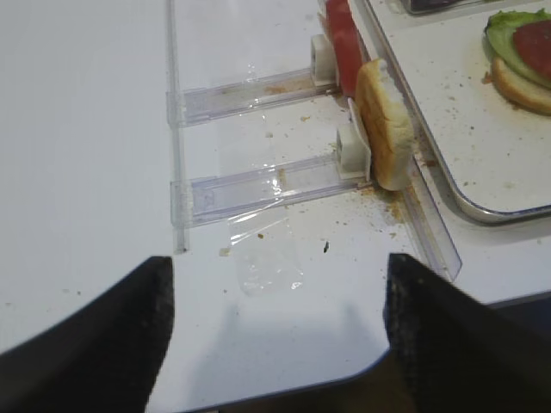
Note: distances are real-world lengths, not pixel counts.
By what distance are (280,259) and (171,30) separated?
28.9 centimetres

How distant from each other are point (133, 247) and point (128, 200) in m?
0.043

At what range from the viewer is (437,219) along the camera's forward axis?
296mm

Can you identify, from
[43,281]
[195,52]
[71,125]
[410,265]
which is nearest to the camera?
[410,265]

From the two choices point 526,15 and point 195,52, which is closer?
point 526,15

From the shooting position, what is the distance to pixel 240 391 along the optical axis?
25.2 centimetres

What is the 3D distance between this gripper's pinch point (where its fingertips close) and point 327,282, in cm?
16.8

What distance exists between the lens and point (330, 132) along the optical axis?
0.351 m

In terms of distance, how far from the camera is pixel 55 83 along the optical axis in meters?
0.424

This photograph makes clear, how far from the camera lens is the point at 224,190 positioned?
13.03 inches

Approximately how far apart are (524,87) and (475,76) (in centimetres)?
4.2

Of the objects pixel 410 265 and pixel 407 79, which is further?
pixel 407 79

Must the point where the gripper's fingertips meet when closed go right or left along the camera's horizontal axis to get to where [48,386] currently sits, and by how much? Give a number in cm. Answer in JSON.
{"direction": "left", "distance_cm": 3.3}

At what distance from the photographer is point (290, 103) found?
1.223 feet

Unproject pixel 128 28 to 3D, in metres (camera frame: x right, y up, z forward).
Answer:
(-0.160, 0.170, 0.459)

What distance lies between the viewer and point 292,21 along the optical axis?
433 millimetres

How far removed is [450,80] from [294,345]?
0.254 meters

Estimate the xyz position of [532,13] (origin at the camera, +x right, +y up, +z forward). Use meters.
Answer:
(0.218, 0.148, 0.362)

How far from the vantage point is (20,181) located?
360 mm

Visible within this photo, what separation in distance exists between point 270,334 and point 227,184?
121 mm

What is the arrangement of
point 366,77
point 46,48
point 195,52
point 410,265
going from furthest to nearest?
point 46,48
point 195,52
point 366,77
point 410,265

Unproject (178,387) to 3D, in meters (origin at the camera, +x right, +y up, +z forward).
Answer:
(-0.059, -0.122, 0.257)

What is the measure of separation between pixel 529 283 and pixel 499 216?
0.045 metres

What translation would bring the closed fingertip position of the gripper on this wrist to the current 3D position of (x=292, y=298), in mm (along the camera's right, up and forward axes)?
(9, -46, 158)

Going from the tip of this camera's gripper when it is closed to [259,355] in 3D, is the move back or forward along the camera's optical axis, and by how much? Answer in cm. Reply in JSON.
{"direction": "forward", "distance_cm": 14.1}

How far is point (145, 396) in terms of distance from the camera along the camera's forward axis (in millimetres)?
85

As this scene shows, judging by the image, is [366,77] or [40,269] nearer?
[366,77]
